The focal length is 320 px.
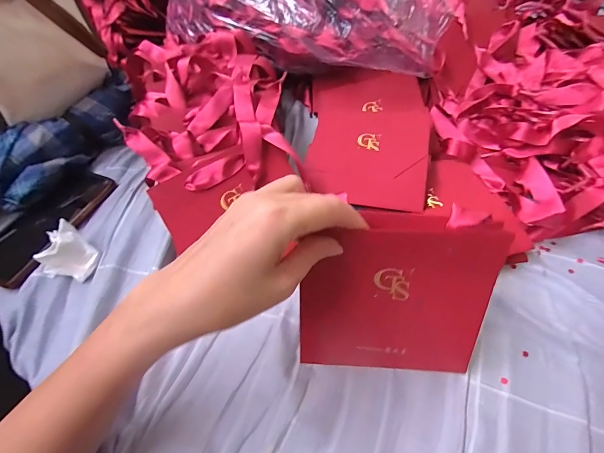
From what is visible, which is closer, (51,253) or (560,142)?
(51,253)

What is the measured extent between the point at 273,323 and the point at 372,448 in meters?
0.126

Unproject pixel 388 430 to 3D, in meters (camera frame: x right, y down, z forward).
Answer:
(0.067, 0.159, 0.248)

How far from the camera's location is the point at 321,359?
274 mm

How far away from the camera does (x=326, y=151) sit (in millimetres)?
385

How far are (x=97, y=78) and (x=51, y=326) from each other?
34.8cm

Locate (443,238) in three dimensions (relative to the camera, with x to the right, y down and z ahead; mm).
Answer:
(95, 8, 214)

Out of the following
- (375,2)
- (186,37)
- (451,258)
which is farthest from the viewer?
(186,37)

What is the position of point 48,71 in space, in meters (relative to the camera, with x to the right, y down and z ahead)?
(-0.318, -0.194, 0.399)

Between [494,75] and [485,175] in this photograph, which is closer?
[485,175]

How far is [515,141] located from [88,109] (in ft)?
1.807

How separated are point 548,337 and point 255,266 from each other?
0.922 ft

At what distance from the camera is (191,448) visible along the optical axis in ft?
0.812

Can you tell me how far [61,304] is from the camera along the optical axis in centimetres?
32.9

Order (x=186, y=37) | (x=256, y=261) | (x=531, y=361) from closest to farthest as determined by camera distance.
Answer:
(x=256, y=261), (x=531, y=361), (x=186, y=37)

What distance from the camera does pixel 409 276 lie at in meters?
0.234

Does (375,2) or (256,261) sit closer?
(256,261)

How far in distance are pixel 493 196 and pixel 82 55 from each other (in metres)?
0.547

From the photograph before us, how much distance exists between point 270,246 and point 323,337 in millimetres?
136

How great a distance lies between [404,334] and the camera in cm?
26.1

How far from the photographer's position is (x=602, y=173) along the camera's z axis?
33.7cm

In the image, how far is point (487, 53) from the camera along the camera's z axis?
45.3cm

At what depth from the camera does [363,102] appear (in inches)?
18.14
